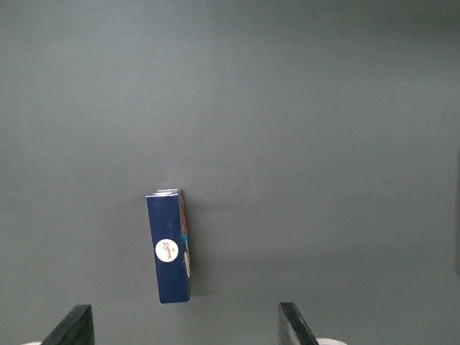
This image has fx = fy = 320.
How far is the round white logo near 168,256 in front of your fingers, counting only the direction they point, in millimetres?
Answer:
approx. 277 mm
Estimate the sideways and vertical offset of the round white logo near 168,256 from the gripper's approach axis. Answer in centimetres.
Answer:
3.9 cm to the left, 7.2 cm down
